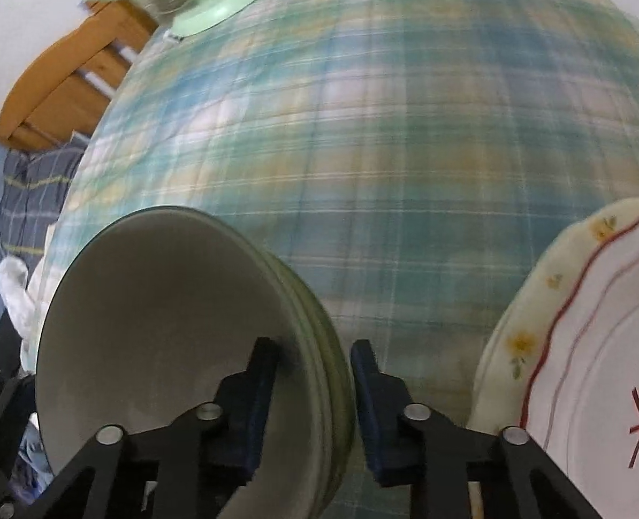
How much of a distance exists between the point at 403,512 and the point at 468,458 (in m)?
0.11

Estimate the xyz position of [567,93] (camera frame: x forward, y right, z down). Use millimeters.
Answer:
(165, 178, -120)

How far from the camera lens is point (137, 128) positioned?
31.6 cm

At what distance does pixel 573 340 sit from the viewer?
3.55 inches

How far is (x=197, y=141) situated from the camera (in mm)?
264

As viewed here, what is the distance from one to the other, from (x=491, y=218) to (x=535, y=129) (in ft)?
0.25

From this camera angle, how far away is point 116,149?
32.0 cm

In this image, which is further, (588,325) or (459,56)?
(459,56)

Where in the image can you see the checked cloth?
(368, 140)

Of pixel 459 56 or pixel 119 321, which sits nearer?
pixel 119 321

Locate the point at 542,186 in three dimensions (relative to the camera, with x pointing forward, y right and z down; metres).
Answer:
(0.158, 0.130, -0.043)

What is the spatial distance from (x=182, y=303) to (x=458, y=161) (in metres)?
0.17

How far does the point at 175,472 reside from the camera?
0.05 meters

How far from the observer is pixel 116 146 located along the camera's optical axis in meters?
0.32

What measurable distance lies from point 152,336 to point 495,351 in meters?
0.14

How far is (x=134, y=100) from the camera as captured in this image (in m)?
0.35

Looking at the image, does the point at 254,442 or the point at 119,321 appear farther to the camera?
the point at 119,321

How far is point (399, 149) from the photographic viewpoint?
0.20 m
